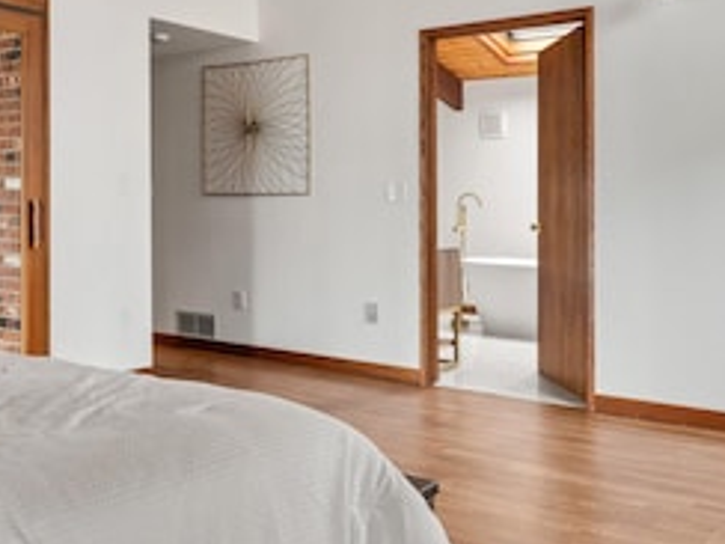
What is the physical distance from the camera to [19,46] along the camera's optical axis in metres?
4.44

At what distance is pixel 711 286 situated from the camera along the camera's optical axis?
14.9ft

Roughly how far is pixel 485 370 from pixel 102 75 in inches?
114

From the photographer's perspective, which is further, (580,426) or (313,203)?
(313,203)

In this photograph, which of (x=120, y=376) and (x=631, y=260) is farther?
(x=631, y=260)

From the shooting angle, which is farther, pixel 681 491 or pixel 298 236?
pixel 298 236

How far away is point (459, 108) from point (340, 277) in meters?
3.71

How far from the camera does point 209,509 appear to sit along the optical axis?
1.31m

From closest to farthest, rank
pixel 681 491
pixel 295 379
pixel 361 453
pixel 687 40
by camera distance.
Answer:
pixel 361 453
pixel 681 491
pixel 687 40
pixel 295 379

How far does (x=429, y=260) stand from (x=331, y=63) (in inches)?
52.7

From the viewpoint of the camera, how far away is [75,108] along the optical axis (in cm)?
468

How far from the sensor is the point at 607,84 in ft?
15.5

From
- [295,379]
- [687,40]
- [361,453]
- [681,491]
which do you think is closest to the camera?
[361,453]

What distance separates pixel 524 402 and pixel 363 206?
4.80 ft

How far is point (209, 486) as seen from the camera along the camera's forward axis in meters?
1.33

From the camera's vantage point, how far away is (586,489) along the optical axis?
11.7 ft

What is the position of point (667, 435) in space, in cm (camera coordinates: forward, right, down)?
(442, 133, 72)

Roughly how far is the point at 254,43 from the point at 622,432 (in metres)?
3.23

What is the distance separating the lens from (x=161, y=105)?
6.51m

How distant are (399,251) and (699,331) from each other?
1661 mm

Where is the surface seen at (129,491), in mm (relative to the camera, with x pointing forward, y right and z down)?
(1233, -312, 289)

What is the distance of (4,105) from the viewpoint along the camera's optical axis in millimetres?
4435

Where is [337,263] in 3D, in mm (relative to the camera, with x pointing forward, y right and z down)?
(5713, -173, -62)
